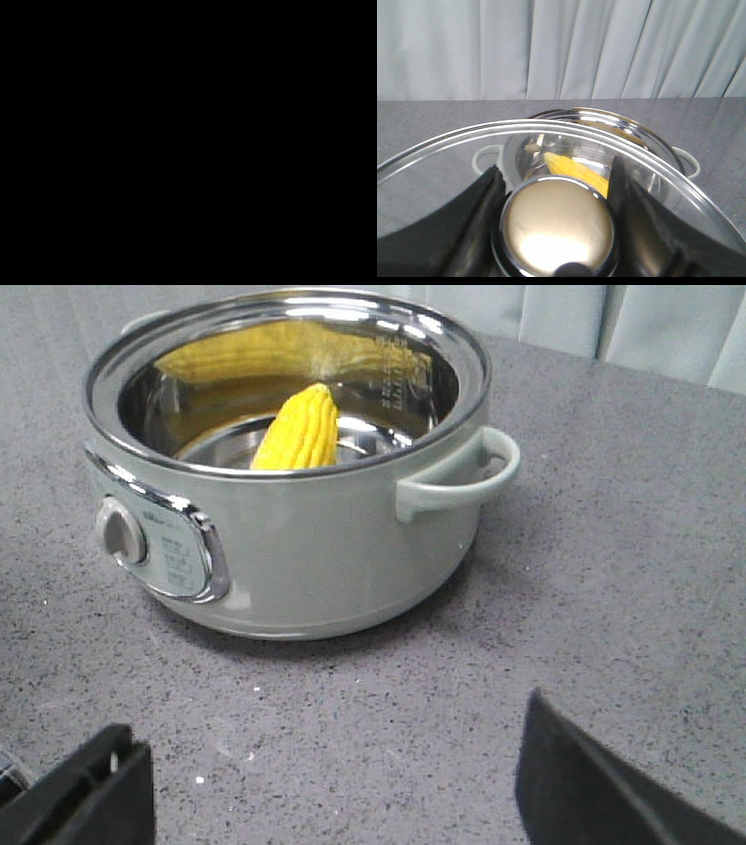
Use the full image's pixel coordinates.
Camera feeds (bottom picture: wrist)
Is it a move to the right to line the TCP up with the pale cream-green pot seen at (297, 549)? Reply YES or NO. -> NO
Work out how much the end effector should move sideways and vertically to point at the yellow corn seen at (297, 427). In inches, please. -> Just 0.8 inches to the left and 0.8 inches up.
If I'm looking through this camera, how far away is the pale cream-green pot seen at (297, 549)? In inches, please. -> Looks like 13.1 inches.
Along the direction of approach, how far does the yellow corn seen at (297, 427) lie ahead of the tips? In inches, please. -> Roughly 13.1 inches ahead of the tips.
